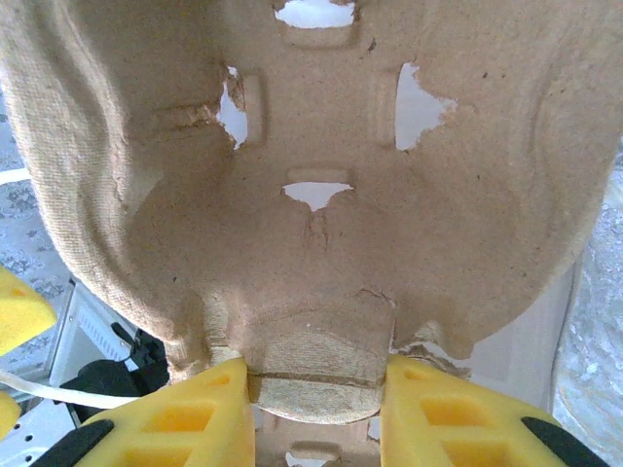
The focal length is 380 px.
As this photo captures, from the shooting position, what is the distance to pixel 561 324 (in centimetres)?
30.3

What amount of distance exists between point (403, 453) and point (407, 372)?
0.86 inches

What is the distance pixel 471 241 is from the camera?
0.086 metres

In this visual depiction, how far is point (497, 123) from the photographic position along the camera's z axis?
0.074 meters

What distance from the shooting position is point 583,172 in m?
0.067

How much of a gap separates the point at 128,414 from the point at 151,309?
0.023 metres

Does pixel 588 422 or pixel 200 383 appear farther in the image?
pixel 588 422

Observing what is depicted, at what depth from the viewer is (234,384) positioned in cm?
7.6

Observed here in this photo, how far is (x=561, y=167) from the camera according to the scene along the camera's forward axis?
0.069 metres

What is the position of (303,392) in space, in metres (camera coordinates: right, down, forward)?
(-0.002, 0.036, 0.086)

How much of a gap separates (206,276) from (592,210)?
0.081 metres

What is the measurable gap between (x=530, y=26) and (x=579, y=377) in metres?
0.326

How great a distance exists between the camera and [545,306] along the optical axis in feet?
1.010

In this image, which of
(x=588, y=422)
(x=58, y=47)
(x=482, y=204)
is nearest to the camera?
(x=58, y=47)

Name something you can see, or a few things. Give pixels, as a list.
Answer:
- brown cardboard carrier (311, 195)

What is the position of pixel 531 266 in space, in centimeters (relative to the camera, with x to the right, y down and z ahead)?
(4.5, 0.7, 7.7)

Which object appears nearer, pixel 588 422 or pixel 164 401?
pixel 164 401

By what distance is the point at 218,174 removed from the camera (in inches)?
3.98
